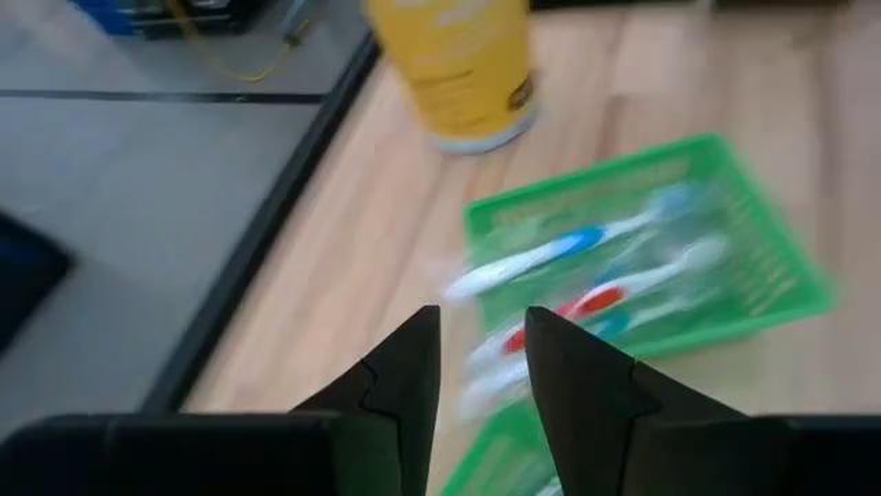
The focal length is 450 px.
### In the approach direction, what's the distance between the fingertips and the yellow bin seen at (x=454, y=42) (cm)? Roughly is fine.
about 22 cm

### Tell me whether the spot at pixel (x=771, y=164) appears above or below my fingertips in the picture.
above

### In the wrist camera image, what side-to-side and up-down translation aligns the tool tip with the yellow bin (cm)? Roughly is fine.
0 cm to the left, 8 cm up

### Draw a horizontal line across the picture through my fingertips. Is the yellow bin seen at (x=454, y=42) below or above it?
above

